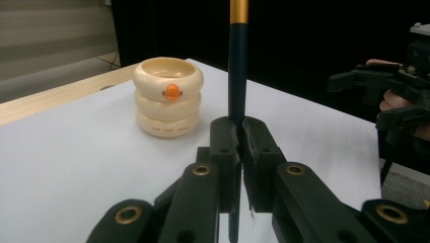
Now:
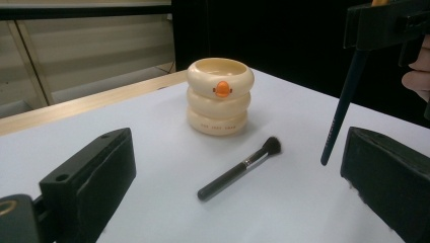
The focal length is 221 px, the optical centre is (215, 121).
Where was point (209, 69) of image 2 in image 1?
[157, 69]
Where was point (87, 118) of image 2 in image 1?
[16, 129]
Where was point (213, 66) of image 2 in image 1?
[161, 66]
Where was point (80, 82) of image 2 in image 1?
out of view
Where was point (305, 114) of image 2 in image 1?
[253, 109]
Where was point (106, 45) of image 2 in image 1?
[31, 32]
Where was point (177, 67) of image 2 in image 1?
[122, 60]
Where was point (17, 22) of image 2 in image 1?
out of view
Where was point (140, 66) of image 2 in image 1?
[77, 57]
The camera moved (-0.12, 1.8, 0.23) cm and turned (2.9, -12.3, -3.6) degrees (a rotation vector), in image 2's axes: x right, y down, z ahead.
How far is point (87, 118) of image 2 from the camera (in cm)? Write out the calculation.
In image 1: (16, 129)
Lens distortion: small
With the camera's turn undone = (16, 129) rotated by (-2.9, 12.3, 3.6) degrees = (88, 129)
Disparity in y = 129 − 118 = 11 px
Pixels from centre = 129 − 121 = 8 px
Depth = (focal length × move down − pixels from centre × move ahead) / disparity = (221 × 1.8 − 8 × 0.23) / 11 = (397.8 − 1.84) / 11 = 395.96 / 11 = 36.0 cm
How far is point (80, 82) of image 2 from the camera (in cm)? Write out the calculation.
In image 1: out of view, so can't triangulate
Estimated depth ≈ 138.6 cm
